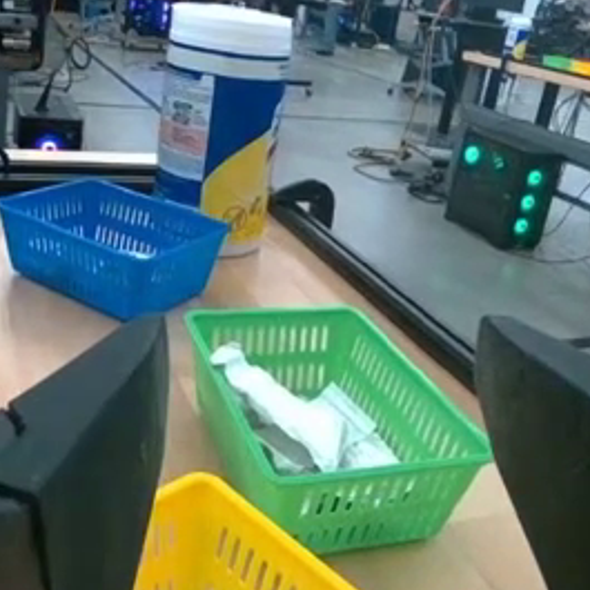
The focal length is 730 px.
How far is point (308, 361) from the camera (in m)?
0.451
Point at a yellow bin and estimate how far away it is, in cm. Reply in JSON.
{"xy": [232, 579], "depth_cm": 27.2}
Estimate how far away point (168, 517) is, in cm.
27.1
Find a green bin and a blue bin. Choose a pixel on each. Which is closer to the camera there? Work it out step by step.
Green bin: at (346, 510), depth ≈ 33.5 cm
Blue bin: at (134, 228), depth ≈ 64.5 cm
Comparison: 33.5 < 64.5
Answer: green bin
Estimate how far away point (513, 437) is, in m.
0.092
